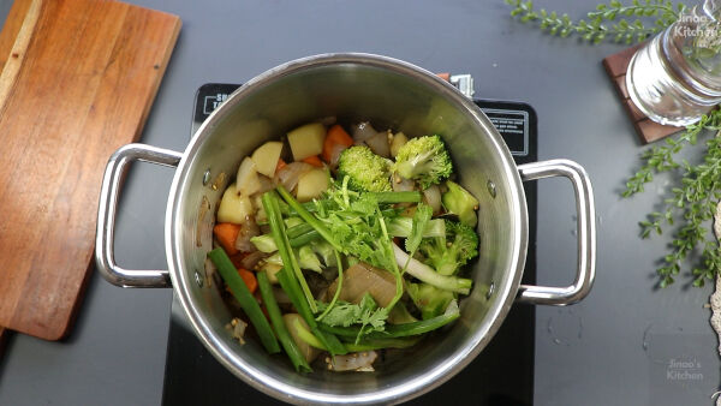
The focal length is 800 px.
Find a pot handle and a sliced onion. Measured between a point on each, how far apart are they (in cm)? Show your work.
Pot handle: at (582, 228), depth ≈ 51.8 cm
Sliced onion: at (353, 362), depth ≈ 56.9 cm
Gap in the image plane ≈ 17.8 cm
Depth gap = 56.9 − 51.8 = 5.1 cm
Distance = √(gap in the image plane² + depth gap²) = √(17.8² + 5.1²) = 18.5 cm
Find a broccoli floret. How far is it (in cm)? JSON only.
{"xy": [423, 161], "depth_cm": 57.3}
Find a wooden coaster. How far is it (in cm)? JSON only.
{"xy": [631, 109], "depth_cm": 69.7}
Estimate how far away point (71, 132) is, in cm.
67.1
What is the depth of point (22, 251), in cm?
65.4
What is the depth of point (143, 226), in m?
0.674
